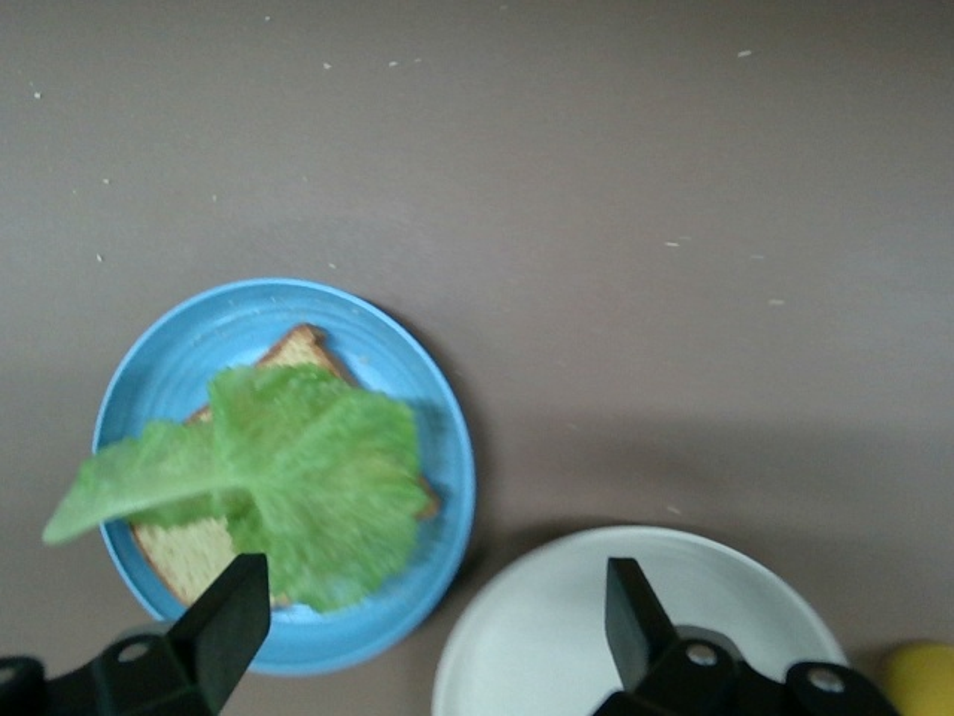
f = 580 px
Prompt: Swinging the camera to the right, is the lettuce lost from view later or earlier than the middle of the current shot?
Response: Earlier

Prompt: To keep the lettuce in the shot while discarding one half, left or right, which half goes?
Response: Right

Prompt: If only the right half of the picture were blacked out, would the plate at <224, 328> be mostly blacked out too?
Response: No

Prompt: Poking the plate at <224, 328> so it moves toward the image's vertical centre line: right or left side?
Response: Left

